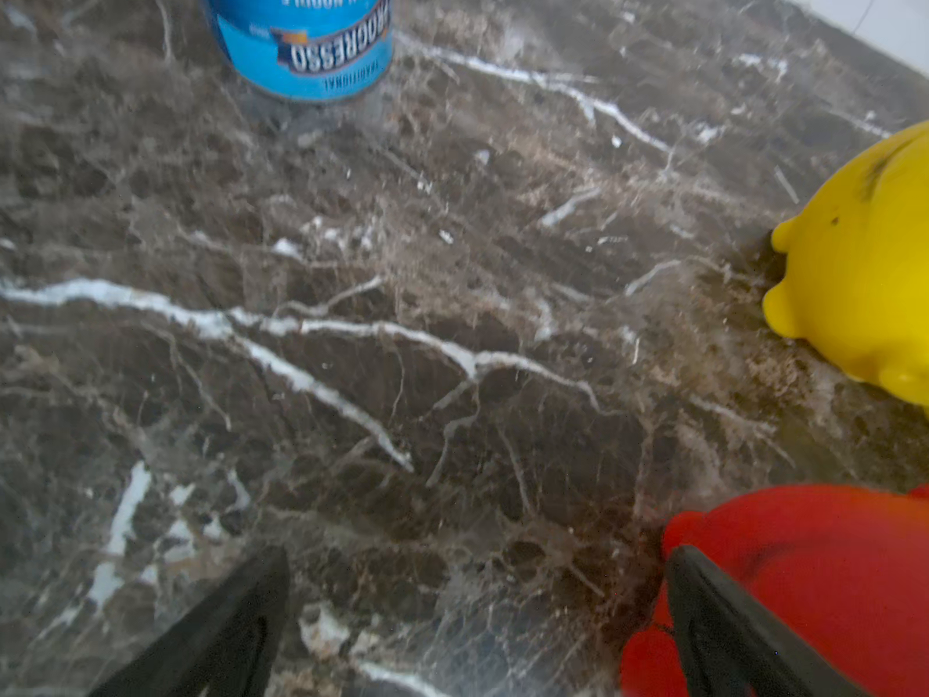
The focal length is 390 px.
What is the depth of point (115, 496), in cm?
12.8
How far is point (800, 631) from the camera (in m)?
0.089
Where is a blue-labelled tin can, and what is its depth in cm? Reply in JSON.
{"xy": [310, 49], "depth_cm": 16.5}
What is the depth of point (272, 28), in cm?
15.6
